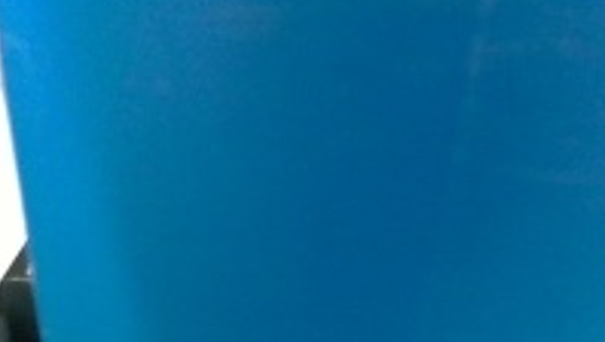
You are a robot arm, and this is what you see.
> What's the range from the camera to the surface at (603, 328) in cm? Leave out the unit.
5.7
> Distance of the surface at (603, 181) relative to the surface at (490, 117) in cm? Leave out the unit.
1.0
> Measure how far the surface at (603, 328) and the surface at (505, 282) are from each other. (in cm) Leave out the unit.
1.1
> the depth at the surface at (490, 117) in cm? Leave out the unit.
4.5
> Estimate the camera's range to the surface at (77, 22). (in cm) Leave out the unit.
4.2
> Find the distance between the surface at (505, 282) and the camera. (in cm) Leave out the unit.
5.2
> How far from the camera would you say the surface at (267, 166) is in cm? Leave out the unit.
4.6
